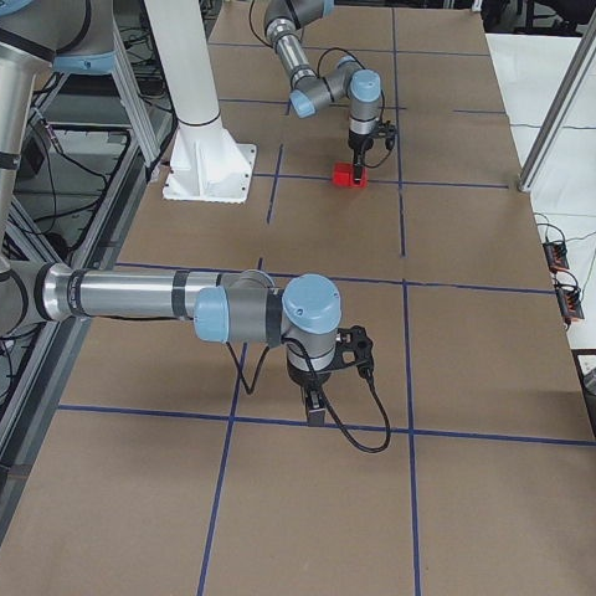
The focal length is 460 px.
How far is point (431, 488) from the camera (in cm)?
93.9
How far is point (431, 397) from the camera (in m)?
1.055
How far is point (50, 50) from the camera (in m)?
0.562
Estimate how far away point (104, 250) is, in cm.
239.1
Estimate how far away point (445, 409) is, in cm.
103.9
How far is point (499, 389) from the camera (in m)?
1.066
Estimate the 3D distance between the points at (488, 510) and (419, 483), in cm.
14.2
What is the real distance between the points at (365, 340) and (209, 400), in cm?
48.6
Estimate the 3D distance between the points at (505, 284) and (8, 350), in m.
1.935
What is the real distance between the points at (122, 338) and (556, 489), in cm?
103.7
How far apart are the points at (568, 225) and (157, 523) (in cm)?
144.8
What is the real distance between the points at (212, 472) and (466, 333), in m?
0.679
